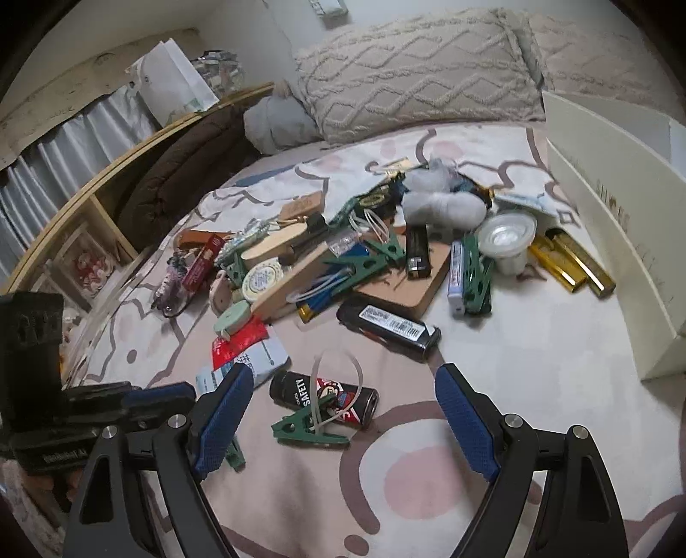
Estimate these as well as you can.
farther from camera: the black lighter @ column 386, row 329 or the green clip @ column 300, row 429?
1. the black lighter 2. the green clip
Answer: 1
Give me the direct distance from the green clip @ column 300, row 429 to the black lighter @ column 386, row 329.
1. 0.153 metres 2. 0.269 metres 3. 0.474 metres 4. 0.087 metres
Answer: 4
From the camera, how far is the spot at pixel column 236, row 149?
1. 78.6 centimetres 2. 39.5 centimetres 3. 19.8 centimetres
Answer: 1
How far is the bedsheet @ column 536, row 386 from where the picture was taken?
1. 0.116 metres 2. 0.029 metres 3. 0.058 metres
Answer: 1
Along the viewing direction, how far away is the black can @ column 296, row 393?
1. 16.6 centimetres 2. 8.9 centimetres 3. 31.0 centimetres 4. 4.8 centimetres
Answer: 1
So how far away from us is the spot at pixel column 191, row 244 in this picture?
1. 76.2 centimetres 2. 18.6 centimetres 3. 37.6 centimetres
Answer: 3
